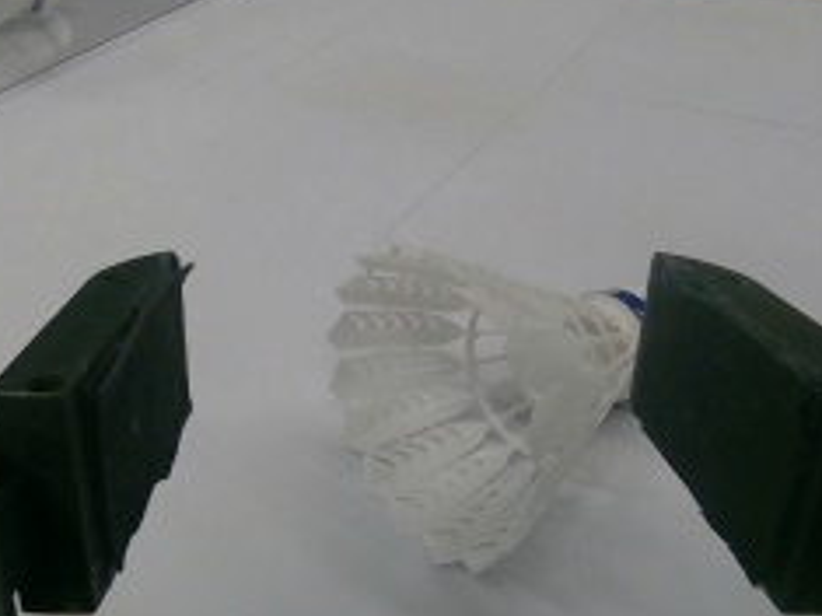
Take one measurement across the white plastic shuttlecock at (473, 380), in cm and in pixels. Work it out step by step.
Real size: about 6.0 cm
Edge pixels: (435, 557), (497, 273)
Size in the image = sqrt((497 - 435)^2 + (557 - 273)^2) = 291 px
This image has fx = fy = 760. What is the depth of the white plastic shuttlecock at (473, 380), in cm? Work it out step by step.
Distance from the camera = focal length * real size / size in the image = 760 * 6.0 / 291 = 15.7 cm
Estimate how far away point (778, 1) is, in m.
0.378
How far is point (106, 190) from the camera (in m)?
0.289
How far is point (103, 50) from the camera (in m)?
0.402
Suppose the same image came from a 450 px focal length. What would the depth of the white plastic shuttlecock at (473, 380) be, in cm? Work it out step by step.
Distance from the camera = focal length * real size / size in the image = 450 * 6.0 / 291 = 9.3 cm
